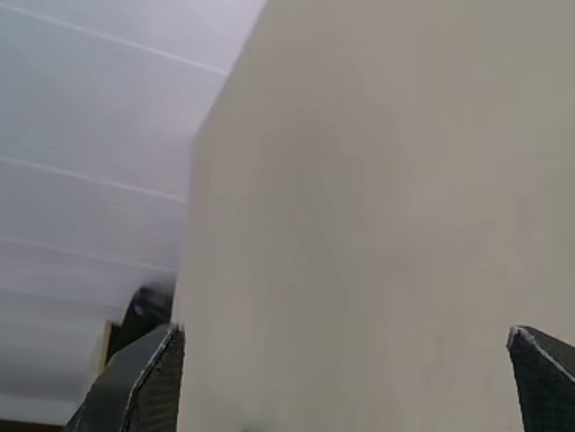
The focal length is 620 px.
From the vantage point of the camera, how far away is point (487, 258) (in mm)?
233

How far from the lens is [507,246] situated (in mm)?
224

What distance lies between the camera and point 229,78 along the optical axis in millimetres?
790

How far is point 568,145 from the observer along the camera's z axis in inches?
8.18

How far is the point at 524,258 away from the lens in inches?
8.41

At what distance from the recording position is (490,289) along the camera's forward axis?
22.7cm

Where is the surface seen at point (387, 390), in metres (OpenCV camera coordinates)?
(0.045, 0.079, 0.274)

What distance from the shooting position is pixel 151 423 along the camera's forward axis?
81 mm

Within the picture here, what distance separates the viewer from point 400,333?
278 millimetres

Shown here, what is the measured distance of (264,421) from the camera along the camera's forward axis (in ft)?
1.27
